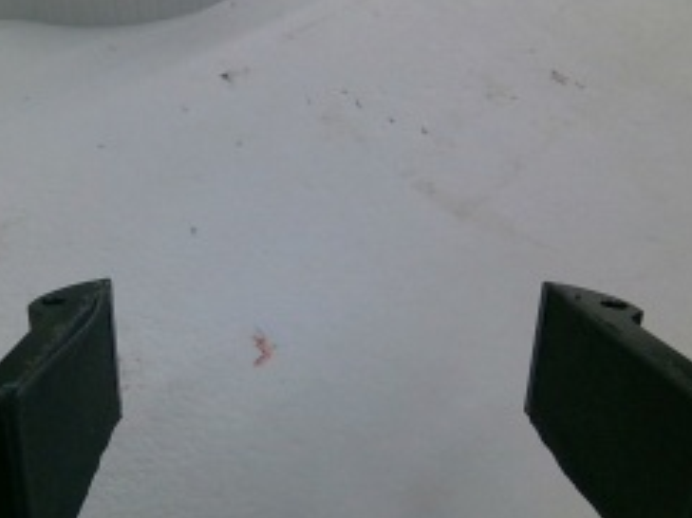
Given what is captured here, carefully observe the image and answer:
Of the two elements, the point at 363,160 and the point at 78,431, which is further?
the point at 363,160

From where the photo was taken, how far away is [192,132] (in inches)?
9.66

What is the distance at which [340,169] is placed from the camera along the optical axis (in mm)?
240

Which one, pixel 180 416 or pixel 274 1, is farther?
pixel 274 1

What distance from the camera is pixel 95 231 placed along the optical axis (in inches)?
8.22

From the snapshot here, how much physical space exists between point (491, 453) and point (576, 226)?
0.10 meters

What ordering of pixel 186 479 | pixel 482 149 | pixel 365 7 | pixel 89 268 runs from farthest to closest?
pixel 365 7
pixel 482 149
pixel 89 268
pixel 186 479

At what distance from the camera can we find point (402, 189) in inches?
9.34

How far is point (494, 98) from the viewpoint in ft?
0.91

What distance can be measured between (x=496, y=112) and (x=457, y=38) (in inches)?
2.13

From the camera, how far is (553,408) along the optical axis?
9.9cm

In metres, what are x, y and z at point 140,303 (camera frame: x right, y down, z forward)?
(-0.067, 0.014, 0.193)

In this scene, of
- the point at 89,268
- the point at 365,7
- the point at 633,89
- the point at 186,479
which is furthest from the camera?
the point at 365,7

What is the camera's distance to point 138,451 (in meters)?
0.16

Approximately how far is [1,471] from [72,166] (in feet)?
0.61

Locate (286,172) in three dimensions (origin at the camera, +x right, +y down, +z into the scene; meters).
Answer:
(-0.024, -0.033, 0.236)

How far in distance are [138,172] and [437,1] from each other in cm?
18.1

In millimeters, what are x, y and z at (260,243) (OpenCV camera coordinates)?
(-30, -5, 214)

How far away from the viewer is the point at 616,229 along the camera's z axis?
9.30 inches

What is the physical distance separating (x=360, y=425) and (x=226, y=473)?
0.132ft

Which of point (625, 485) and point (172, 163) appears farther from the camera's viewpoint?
point (172, 163)

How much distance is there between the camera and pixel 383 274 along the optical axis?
0.21m

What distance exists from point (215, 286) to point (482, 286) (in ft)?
0.29
